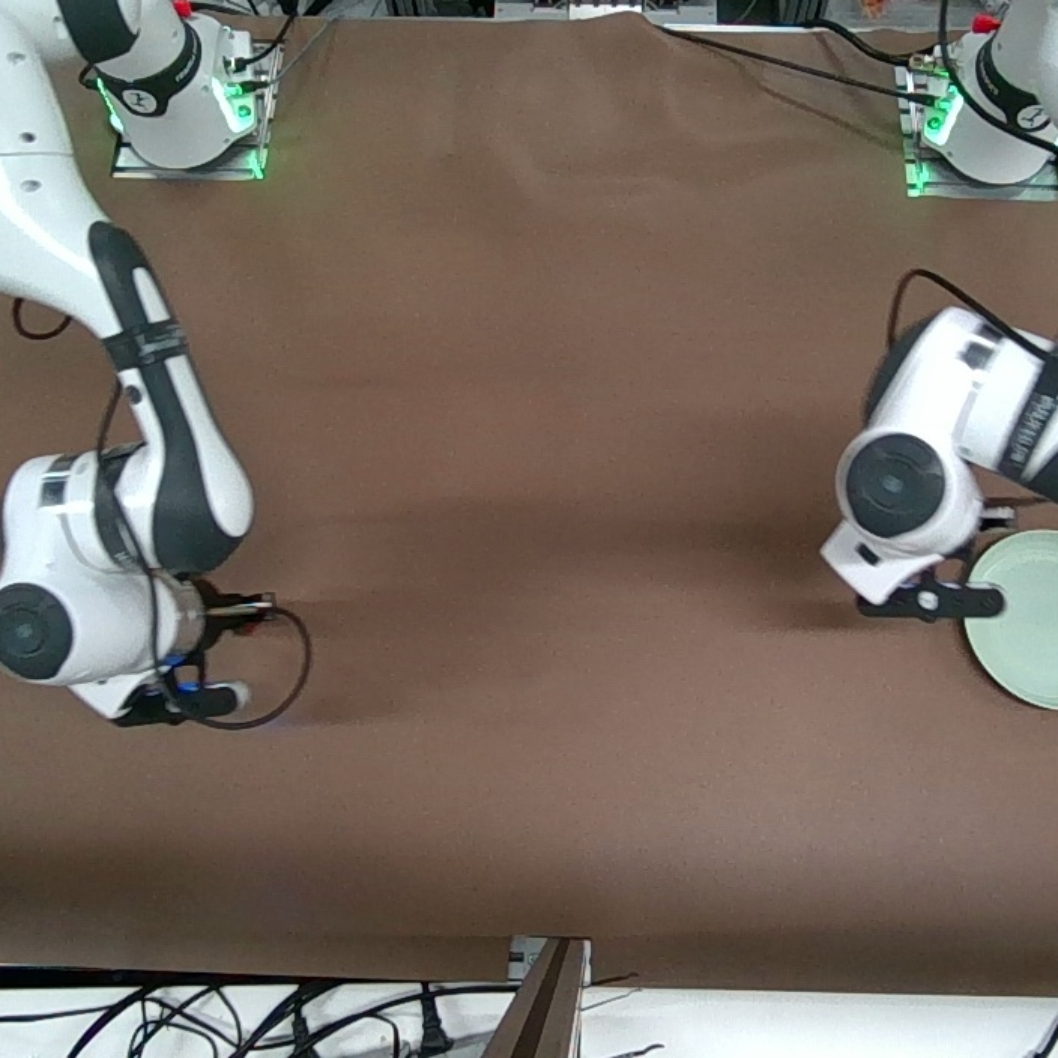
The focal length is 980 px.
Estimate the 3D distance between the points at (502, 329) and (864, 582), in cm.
58.1
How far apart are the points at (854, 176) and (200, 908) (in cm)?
113.4
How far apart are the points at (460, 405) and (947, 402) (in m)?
0.637
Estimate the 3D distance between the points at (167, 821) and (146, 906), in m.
0.082
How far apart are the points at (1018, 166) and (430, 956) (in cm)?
114.4
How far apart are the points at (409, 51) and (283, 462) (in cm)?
60.0
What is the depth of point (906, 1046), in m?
0.944
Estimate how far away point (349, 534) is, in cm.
110.3
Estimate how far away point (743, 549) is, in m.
1.099
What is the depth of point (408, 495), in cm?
111.9
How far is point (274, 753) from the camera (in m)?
1.023
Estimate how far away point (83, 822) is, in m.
1.001
